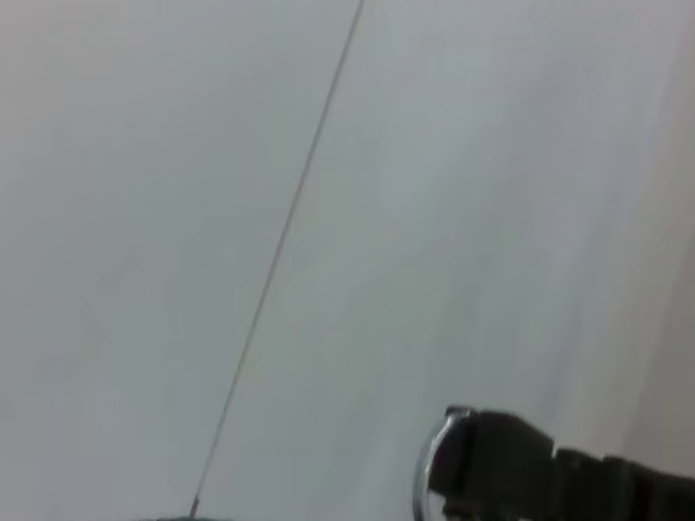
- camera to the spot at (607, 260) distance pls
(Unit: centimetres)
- Its depth is about 133.9 centimetres.
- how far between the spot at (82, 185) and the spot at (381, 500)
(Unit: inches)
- I get 19.1 inches.
